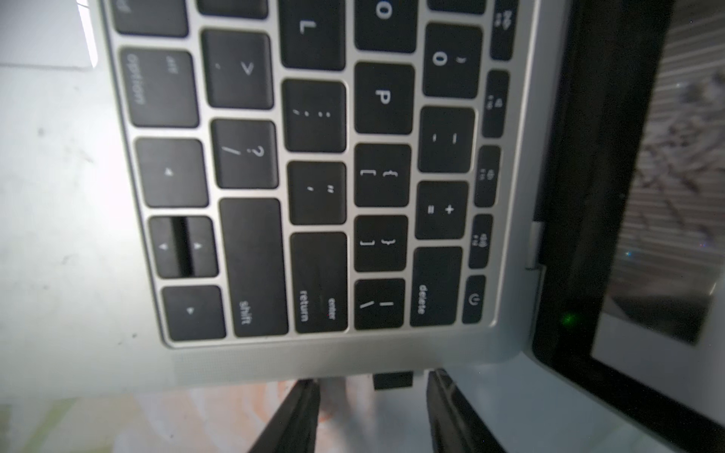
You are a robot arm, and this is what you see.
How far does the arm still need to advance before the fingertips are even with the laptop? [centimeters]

0.9 cm

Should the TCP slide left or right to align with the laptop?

left

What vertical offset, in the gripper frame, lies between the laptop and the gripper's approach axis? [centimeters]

6.6 cm up

